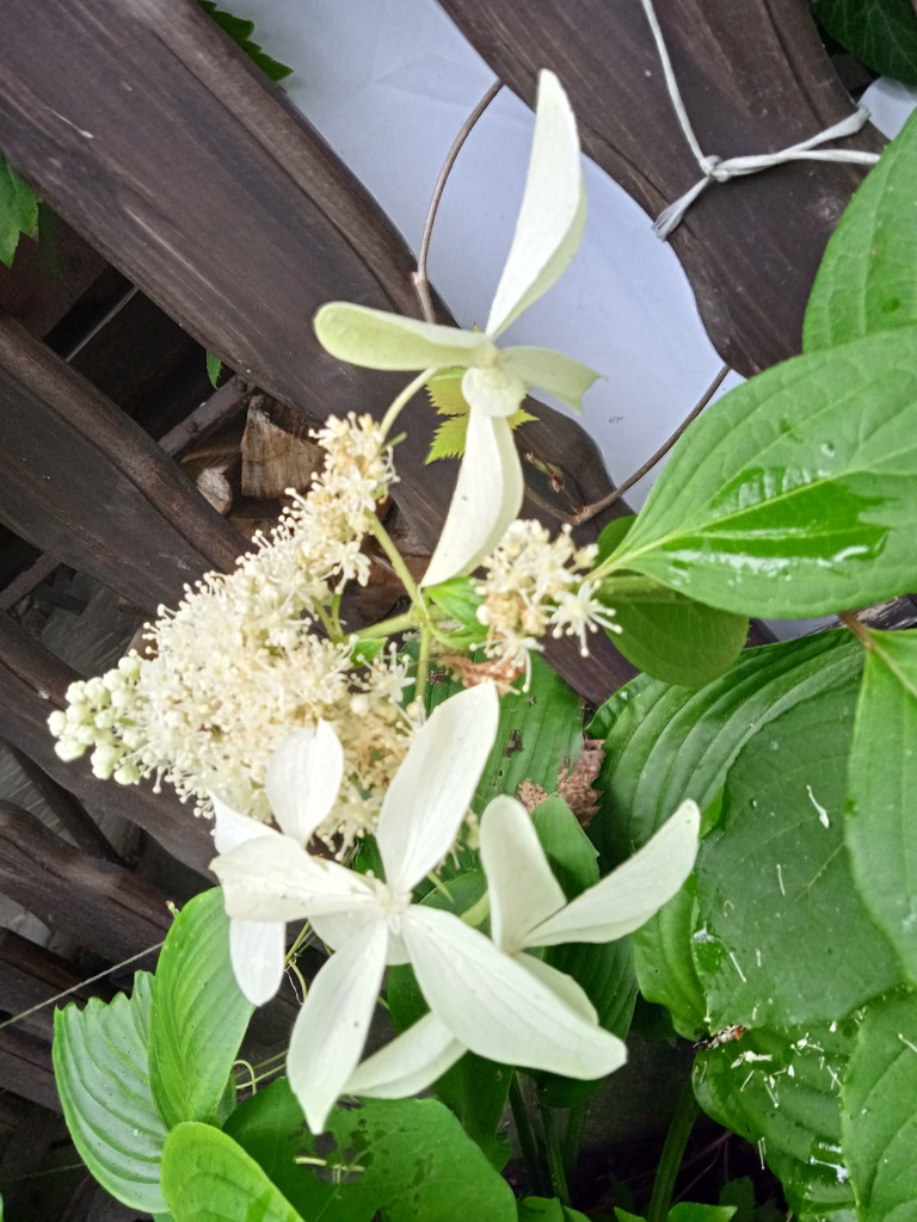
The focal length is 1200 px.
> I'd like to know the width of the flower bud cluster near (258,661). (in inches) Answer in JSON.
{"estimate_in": 1.8}
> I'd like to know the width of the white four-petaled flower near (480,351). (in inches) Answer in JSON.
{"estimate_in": 1.6}
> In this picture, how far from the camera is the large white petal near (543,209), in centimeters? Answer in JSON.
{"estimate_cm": 16.7}
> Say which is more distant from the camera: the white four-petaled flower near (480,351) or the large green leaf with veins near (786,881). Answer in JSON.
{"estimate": "large green leaf with veins"}
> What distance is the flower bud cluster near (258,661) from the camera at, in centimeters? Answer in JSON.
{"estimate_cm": 19.3}
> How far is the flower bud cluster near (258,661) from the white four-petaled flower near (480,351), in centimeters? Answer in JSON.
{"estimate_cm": 6.1}
